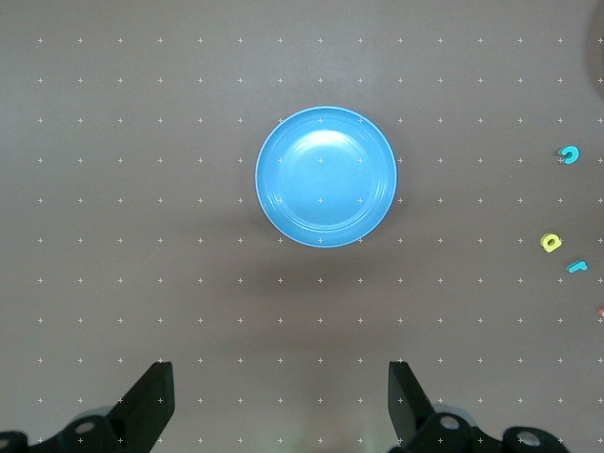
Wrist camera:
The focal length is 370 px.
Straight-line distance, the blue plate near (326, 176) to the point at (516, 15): 32 centimetres.
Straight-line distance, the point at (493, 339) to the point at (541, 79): 40 centimetres.
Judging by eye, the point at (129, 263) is 57 centimetres from the camera.
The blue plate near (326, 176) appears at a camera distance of 53 centimetres.
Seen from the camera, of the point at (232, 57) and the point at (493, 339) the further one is the point at (493, 339).
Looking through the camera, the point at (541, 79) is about 50 centimetres away.
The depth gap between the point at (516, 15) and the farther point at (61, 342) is 13 centimetres.
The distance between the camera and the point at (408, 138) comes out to 52 centimetres.
